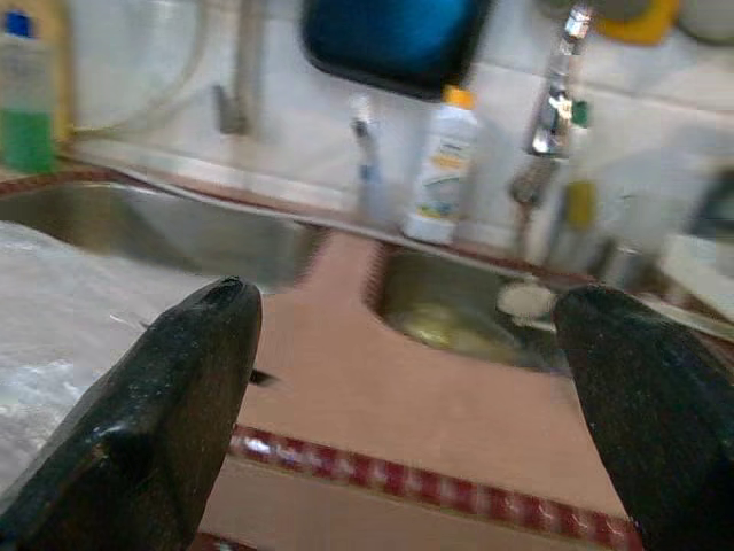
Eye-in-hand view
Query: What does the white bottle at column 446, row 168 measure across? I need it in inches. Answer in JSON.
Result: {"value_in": 2.6}
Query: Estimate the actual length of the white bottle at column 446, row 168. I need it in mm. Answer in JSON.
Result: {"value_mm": 223}
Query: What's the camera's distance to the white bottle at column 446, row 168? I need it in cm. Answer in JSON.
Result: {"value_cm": 66.4}
